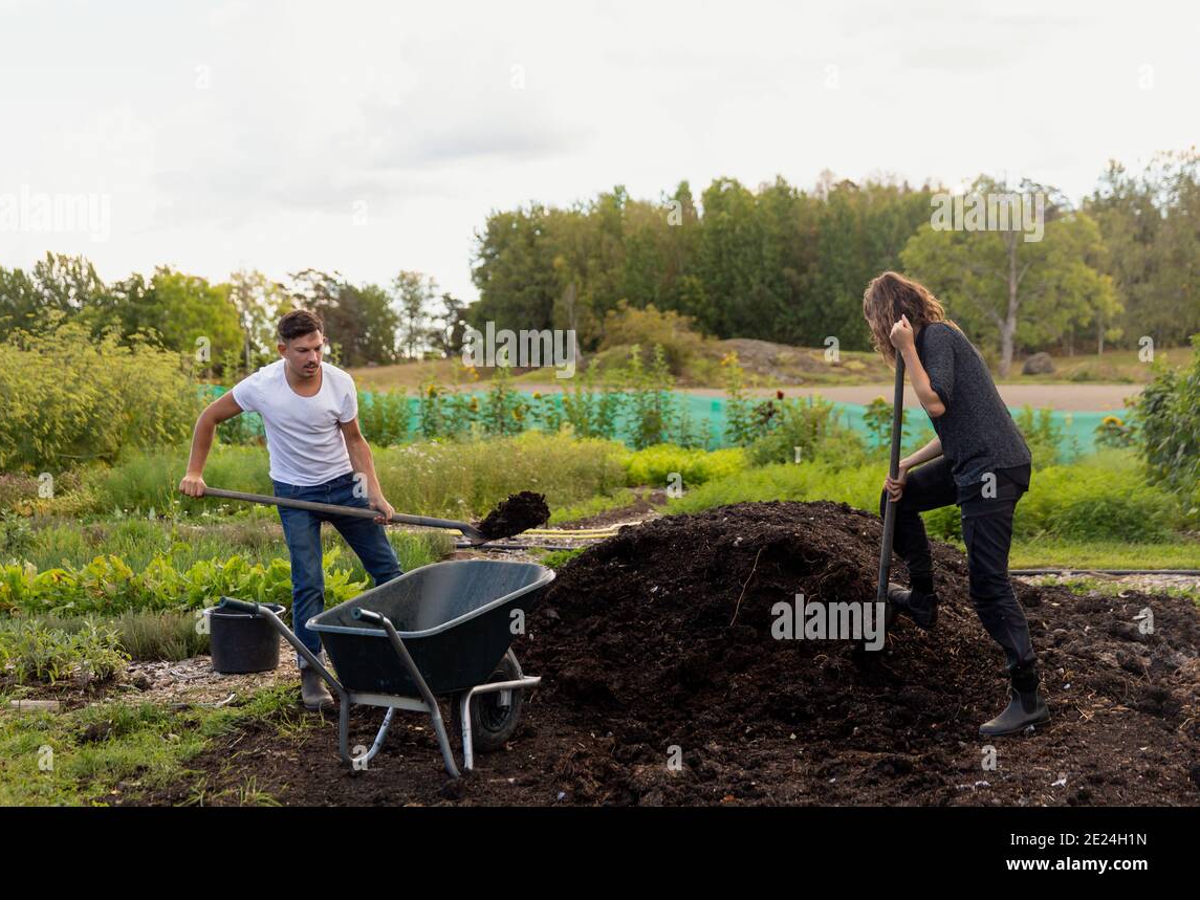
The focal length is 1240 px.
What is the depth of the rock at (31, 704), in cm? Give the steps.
Edges: (9, 704), (60, 706)
True size ≈ 19.8 cm
Size in the image = √((60 − 9)² + (706 − 704)²) = 51 px
Distance = focal length × true size / size in the image = 1240 × 19.8 / 51 = 481.4 cm
